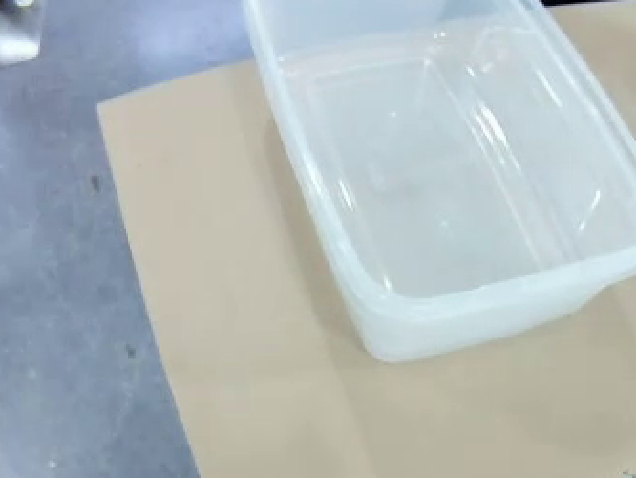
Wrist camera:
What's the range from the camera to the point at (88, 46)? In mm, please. 1943 mm
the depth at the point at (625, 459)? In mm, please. 421 mm
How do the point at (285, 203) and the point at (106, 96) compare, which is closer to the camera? the point at (285, 203)
